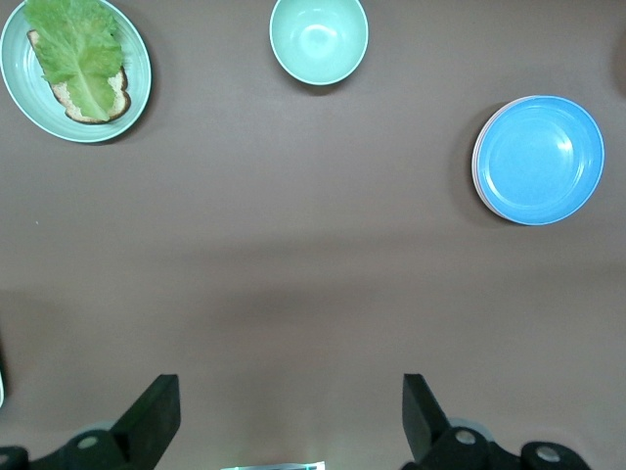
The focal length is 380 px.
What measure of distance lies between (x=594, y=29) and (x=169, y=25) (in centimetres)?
64.2

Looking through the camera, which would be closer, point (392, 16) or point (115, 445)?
point (115, 445)

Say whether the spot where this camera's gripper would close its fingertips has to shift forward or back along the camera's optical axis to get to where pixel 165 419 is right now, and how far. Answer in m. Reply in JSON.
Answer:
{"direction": "back", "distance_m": 0.027}

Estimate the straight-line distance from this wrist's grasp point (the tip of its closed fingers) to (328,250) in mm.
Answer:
463

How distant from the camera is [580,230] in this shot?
64.8 centimetres

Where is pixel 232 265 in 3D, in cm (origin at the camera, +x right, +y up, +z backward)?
(-13.7, -4.3, -61.9)

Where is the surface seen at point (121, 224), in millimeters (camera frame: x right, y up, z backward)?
(-306, 23, -594)

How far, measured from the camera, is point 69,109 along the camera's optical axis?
0.536 meters

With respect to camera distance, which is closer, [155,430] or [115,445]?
[115,445]

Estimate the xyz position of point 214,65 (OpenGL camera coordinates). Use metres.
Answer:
(-0.150, 0.257, -0.557)

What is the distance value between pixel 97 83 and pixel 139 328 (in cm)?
38.1

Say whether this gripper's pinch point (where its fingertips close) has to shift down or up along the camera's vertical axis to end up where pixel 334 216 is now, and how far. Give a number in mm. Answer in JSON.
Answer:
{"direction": "up", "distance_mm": 98}

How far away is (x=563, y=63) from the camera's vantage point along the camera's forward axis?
589mm

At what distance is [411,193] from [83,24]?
0.528 meters

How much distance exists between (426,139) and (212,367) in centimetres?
52.2

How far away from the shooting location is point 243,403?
2.204 ft

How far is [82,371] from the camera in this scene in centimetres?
64.0

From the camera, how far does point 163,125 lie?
1.865 feet

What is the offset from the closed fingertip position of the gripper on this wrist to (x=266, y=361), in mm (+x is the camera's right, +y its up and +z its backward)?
(-76, -150, -493)

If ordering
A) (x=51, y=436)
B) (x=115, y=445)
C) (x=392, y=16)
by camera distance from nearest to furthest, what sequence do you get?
(x=115, y=445), (x=392, y=16), (x=51, y=436)

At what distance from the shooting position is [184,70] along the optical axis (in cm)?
55.5

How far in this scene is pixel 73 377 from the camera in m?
0.641

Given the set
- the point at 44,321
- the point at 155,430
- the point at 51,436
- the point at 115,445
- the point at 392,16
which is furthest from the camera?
the point at 51,436

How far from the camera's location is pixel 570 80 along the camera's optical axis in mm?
596

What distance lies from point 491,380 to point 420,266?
26.6 centimetres

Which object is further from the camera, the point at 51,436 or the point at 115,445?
the point at 51,436

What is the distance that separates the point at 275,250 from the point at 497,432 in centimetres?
55.3
